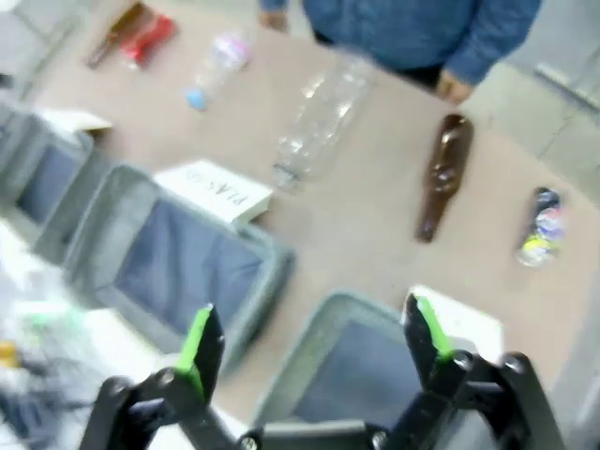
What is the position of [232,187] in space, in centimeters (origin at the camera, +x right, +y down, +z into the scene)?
(-8.8, -5.8, 44.1)

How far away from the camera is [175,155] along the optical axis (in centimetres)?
53.2

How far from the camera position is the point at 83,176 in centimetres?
45.7

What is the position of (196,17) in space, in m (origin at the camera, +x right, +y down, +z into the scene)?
(-0.219, -0.452, 0.604)

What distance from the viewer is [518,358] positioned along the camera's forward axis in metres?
0.091

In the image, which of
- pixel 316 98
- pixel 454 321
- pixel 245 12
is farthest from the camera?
pixel 245 12

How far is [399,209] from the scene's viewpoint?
468 millimetres

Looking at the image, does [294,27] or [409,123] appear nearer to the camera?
[409,123]

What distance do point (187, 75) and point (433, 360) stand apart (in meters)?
0.619

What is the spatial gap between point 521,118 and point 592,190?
1.695ft

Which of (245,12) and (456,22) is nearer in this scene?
(456,22)

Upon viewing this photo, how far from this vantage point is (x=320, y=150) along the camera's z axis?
0.495 meters

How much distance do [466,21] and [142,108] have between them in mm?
586

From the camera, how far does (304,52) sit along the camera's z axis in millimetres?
546

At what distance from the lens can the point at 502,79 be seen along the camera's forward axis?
1393 mm

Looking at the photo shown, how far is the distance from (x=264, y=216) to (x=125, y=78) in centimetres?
43.3

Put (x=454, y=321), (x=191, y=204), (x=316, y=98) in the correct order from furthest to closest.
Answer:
(x=316, y=98) → (x=191, y=204) → (x=454, y=321)

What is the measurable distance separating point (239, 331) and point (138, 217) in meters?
0.267

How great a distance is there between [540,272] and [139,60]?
0.795 m

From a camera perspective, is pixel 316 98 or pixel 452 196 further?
pixel 316 98

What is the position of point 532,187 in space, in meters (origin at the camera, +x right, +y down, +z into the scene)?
(0.365, -0.068, 0.449)

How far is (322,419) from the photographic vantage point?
414 millimetres

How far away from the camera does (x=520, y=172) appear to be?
0.458m
